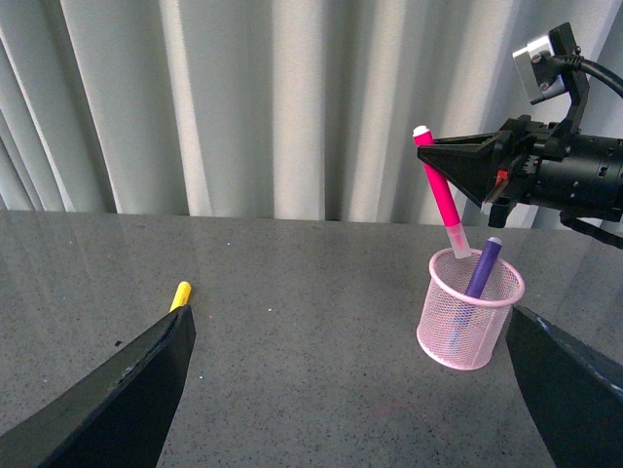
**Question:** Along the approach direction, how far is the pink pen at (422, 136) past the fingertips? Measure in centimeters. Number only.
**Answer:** 22.3

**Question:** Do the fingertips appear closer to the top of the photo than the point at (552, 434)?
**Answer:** Yes.

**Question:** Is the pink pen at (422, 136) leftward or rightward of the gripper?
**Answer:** right

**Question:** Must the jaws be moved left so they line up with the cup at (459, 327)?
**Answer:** No.

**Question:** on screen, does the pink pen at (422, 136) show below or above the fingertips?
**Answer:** Above.

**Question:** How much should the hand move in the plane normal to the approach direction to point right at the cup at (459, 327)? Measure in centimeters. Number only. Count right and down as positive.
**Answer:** (13.5, 19.0)

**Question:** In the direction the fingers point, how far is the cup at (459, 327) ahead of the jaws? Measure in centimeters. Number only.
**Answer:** 20.4

